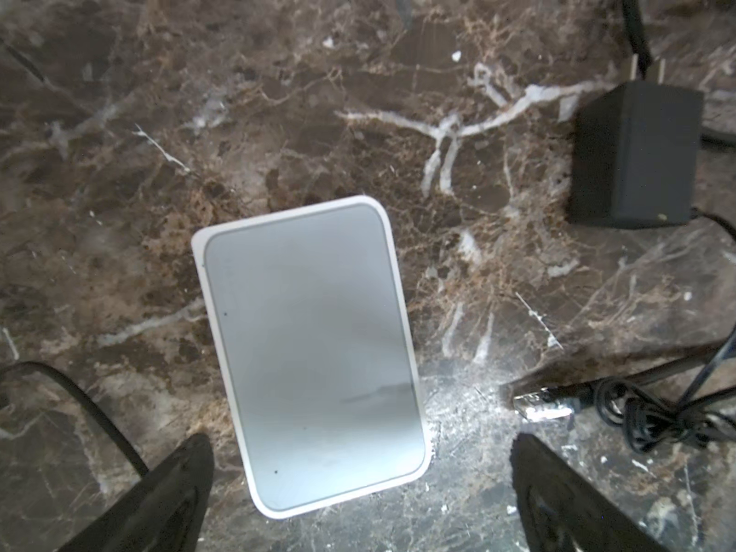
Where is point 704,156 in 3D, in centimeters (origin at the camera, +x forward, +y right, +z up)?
(15.2, 16.2, 5.4)

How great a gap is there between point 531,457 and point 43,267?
0.183 m

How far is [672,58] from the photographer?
14.7 cm

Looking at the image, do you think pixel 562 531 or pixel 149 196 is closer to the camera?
pixel 562 531

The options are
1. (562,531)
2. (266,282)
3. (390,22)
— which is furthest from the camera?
(390,22)

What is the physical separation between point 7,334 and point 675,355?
0.979ft

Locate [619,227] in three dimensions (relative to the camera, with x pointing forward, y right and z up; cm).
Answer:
(13.8, 11.1, 2.0)

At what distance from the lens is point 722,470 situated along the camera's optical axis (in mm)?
164

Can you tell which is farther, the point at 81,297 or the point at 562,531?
the point at 81,297

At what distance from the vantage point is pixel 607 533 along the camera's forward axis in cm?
6.1

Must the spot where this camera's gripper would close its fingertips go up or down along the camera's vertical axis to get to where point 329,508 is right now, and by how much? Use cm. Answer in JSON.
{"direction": "down", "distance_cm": 4.8}

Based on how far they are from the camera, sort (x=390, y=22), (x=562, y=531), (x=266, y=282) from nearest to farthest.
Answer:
1. (x=562, y=531)
2. (x=266, y=282)
3. (x=390, y=22)

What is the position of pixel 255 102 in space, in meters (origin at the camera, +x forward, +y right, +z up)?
(0.125, -0.046, 0.066)

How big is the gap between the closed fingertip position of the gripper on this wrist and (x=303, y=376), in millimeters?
33

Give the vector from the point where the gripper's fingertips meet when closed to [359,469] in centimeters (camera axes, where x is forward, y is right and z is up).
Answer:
(2.3, -0.1, -1.7)

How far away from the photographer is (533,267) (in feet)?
0.474

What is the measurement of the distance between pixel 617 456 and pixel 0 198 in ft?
0.955

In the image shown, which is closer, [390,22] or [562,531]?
[562,531]

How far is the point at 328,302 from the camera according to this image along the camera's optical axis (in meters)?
0.112

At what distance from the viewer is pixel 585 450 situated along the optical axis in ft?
0.503

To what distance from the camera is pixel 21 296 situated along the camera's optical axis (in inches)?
4.68

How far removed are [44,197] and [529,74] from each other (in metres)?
0.207

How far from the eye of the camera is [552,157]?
0.468 ft

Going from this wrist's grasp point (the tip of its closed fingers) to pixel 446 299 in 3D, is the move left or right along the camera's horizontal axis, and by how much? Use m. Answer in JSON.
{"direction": "right", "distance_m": 0.038}

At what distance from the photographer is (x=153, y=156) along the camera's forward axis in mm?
122

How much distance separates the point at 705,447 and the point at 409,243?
18.1 centimetres

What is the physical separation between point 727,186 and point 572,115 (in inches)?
3.44
